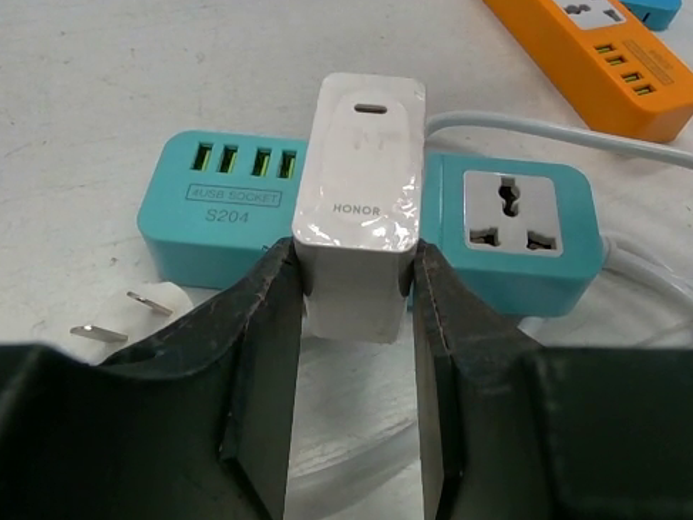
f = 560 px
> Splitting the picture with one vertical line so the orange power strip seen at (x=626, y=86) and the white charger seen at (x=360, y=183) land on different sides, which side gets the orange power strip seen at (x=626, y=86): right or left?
Right.
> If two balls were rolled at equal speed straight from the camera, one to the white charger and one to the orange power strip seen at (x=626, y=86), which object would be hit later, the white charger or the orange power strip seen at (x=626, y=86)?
The orange power strip.
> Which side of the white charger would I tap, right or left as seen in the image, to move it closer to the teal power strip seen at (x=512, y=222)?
Left.
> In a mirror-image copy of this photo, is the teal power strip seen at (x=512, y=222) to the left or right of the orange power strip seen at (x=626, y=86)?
Right.
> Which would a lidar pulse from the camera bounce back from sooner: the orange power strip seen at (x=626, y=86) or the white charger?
The white charger.
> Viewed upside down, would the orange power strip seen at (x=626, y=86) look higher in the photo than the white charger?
No.
